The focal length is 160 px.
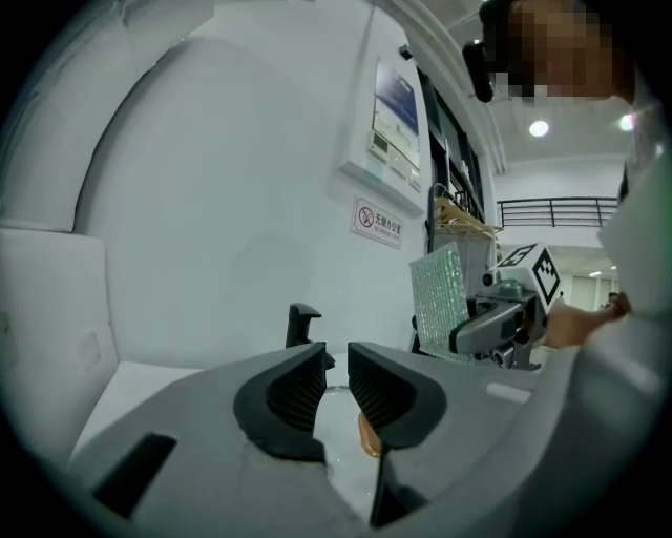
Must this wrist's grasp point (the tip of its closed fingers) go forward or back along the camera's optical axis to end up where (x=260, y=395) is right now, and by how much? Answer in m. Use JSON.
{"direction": "back", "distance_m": 0.061}

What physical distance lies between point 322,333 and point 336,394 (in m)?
0.164

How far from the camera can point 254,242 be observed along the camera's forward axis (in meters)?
0.322

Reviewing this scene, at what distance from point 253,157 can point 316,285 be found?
0.349 m

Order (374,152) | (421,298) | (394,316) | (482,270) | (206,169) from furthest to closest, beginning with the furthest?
(482,270)
(394,316)
(374,152)
(206,169)
(421,298)

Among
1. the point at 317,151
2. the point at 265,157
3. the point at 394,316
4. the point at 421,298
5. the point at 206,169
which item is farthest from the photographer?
the point at 394,316

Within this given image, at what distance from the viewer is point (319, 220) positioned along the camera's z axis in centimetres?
40.7

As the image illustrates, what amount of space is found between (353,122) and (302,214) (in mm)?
356

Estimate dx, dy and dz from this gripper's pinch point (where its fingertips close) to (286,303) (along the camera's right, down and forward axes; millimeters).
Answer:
(-128, 36, 251)

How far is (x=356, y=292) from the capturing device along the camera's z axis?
0.475 metres

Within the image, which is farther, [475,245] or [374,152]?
[475,245]

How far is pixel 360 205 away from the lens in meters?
0.480

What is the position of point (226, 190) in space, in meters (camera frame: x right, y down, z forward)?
(-0.234, -0.159, 0.279)

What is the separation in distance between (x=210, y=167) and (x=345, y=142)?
375mm

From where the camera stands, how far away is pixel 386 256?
55.0cm

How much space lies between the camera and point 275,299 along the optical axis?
1.142 feet

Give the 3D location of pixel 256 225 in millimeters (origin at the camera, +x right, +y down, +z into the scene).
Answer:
(-176, -89, 322)

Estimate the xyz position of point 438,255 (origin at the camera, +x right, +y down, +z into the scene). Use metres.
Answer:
(0.116, -0.011, 0.162)

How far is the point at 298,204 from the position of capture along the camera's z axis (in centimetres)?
37.2

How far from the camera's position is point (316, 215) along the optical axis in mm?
401

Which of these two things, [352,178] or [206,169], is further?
[352,178]

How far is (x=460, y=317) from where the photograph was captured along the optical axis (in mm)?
129

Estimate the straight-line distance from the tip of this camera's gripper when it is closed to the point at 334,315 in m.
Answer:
0.336

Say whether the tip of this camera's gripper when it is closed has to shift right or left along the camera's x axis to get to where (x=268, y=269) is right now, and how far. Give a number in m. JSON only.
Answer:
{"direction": "left", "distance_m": 0.161}

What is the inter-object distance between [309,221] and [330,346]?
35.0 centimetres

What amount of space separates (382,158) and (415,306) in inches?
19.17

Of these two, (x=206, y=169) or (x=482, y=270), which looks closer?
(x=206, y=169)
